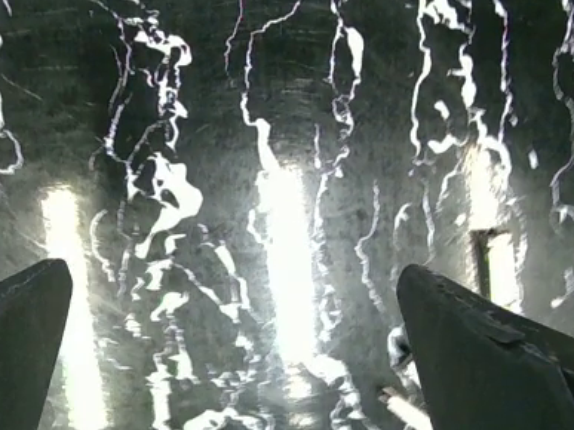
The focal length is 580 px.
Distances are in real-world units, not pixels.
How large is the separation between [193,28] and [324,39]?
0.074 m

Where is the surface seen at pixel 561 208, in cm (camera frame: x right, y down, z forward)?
(17.3, -0.4, 37.8)

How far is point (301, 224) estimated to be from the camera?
33.9 cm

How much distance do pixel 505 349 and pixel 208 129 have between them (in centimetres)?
24.6

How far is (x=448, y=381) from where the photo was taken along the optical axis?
0.388 ft

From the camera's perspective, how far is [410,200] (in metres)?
0.353

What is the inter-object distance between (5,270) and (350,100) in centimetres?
21.5

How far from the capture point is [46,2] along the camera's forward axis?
0.288m

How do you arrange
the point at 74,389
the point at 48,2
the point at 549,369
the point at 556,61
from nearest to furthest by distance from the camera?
the point at 549,369
the point at 48,2
the point at 74,389
the point at 556,61

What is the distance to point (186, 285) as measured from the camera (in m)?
0.328

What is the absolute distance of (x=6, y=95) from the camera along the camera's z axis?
0.290 metres

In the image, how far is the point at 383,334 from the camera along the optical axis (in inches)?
14.23

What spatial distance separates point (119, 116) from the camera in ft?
1.002

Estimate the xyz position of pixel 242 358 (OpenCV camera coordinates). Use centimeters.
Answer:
(-2.7, 8.4, 34.2)

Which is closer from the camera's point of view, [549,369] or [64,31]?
[549,369]

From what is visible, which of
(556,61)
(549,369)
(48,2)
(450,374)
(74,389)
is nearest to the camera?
(549,369)

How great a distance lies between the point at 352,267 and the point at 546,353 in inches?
10.15

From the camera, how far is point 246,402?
34.7 cm

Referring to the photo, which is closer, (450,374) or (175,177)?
(450,374)

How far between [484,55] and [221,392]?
0.254m

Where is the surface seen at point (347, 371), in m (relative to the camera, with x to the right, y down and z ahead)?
(0.037, 0.096, 0.359)

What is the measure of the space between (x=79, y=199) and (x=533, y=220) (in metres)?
0.276

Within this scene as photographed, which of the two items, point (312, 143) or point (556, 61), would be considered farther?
point (556, 61)
